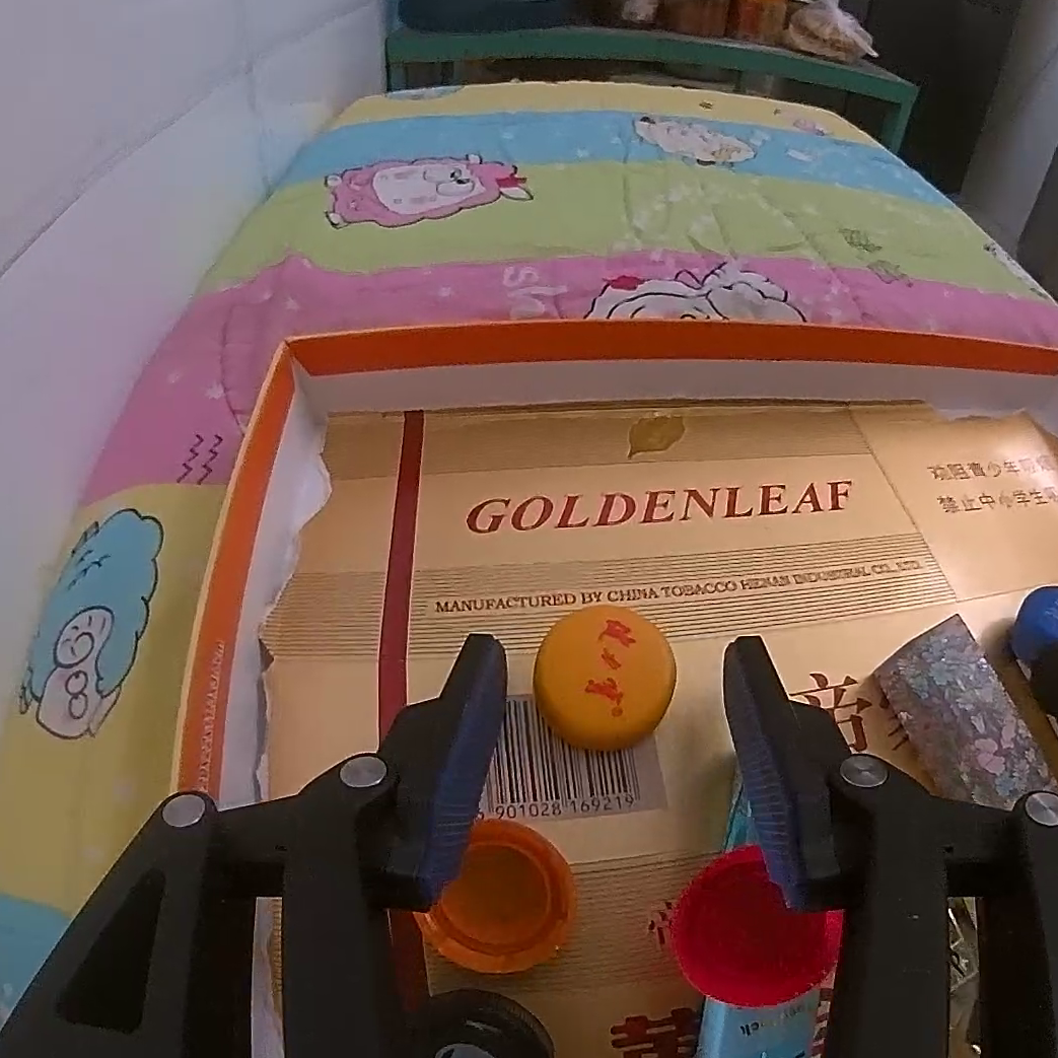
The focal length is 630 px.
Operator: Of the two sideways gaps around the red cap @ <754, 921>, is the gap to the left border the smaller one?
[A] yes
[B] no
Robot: B
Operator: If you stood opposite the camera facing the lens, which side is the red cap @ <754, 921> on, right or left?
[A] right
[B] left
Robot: B
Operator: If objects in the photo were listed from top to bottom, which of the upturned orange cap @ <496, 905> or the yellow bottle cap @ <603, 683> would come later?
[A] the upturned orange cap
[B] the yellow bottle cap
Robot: A
